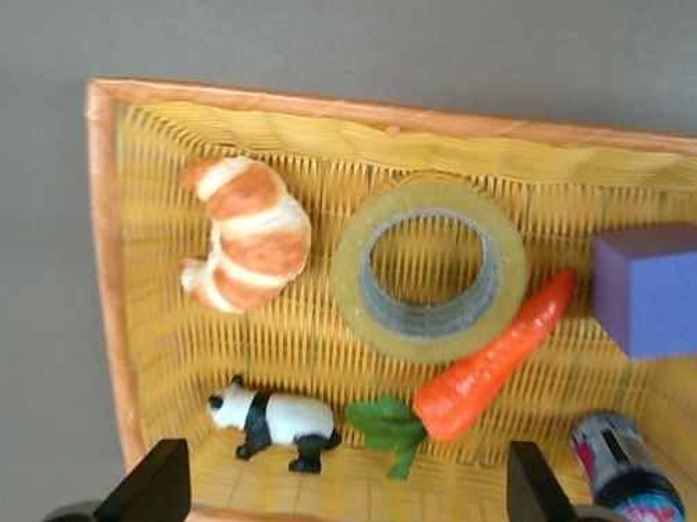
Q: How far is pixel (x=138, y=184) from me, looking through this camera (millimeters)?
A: Roughly 323 millimeters from the viewpoint.
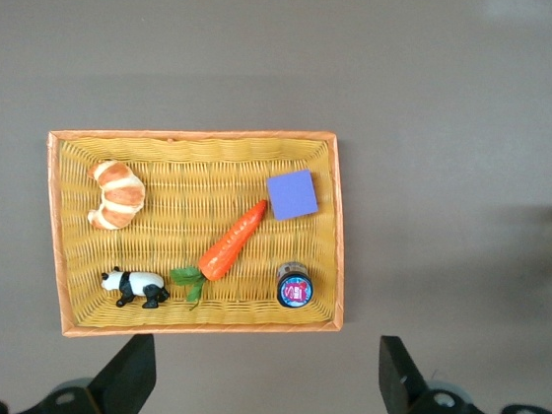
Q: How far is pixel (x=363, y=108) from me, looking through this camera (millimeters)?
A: Roughly 595 millimeters from the viewpoint.
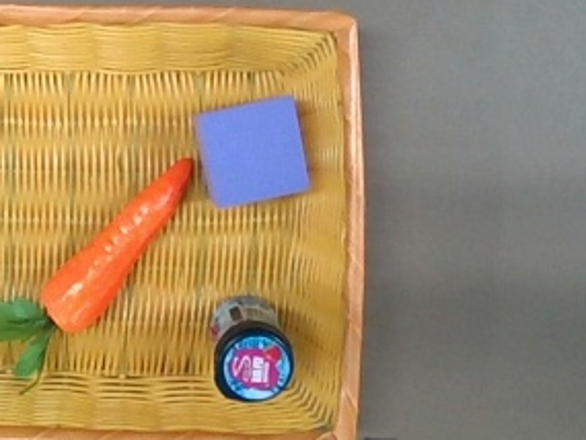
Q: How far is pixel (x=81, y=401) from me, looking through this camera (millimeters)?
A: Roughly 537 millimeters from the viewpoint.
